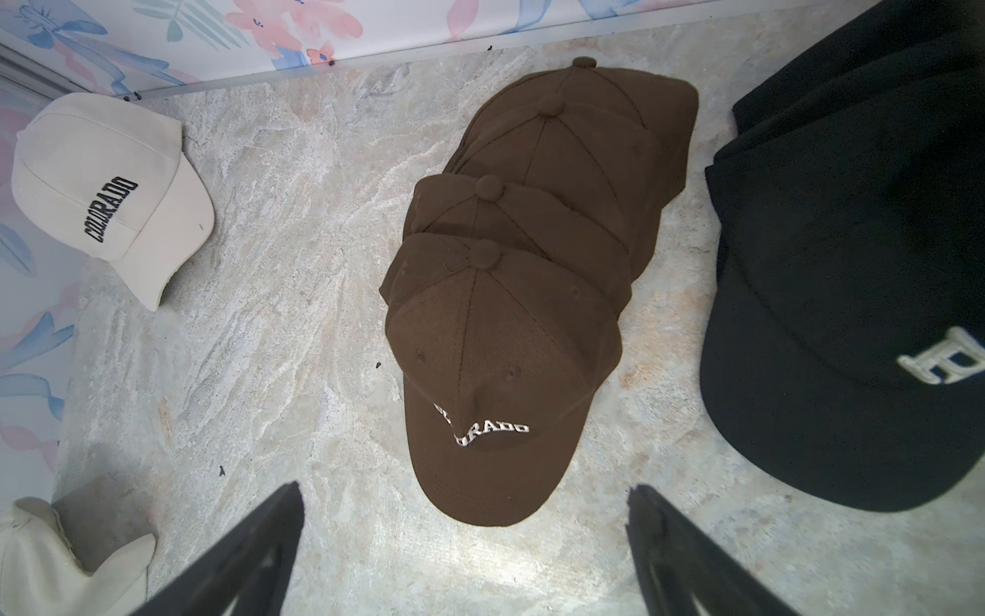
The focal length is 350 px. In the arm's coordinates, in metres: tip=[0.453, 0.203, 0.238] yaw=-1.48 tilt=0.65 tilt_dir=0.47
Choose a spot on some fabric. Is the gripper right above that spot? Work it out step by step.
Fabric: pixel (843, 355)
Going straight down, the gripper lands at: (526, 421)
Gap right in the picture ≈ 0.191 m
Gap up in the picture ≈ 0.041 m
Picture right, in the arm's axes = (cos(yaw), sin(yaw)) = (cos(-1.48), sin(-1.48)) = (0.091, -0.996)
Picture up, in the arm's axes = (-sin(yaw), cos(yaw)) = (0.996, 0.091)
Move = gap right × picture right + gap up × picture up = 0.191 × (0.091, -0.996) + 0.041 × (0.996, 0.091) = (0.058, -0.187) m
Goal = tip + move = (0.453, 0.203) + (0.058, -0.187) = (0.511, 0.016) m
Length of the move = √(0.058² + (-0.187)²) = 0.196 m
Lined up (within 0.02 m)? 0.196 ≥ 0.02, so no
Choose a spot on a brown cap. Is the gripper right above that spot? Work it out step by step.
Brown cap: pixel (500, 328)
Going straight down, the gripper lands at: (526, 421)
Gap right in the picture ≈ -0.008 m
Gap up in the picture ≈ 0.052 m
Picture right, in the arm's axes = (cos(yaw), sin(yaw)) = (cos(-1.48), sin(-1.48)) = (0.091, -0.996)
Picture up, in the arm's axes = (-sin(yaw), cos(yaw)) = (0.996, 0.091)
Move = gap right × picture right + gap up × picture up = -0.008 × (0.091, -0.996) + 0.052 × (0.996, 0.091) = (0.051, 0.013) m
Goal = tip + move = (0.453, 0.203) + (0.051, 0.013) = (0.504, 0.216) m
Length of the move = √(0.051² + 0.013²) = 0.053 m
Lined up (within 0.02 m)? 0.053 ≥ 0.02, so no
